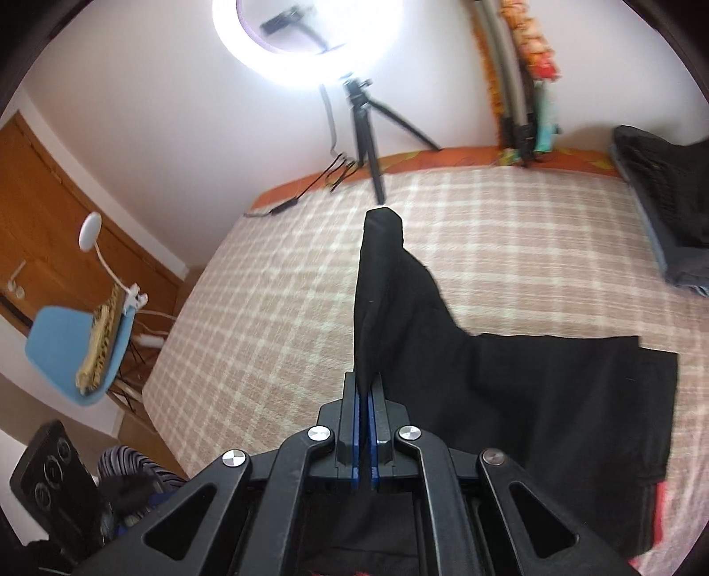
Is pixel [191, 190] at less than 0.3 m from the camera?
no
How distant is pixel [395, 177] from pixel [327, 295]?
about 0.233 m
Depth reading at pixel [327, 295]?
about 0.337 m
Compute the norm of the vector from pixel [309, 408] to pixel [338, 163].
about 0.471 m
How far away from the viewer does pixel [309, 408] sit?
about 0.265 m
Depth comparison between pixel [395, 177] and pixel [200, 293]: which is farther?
pixel [200, 293]
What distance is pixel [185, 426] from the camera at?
about 0.337 m
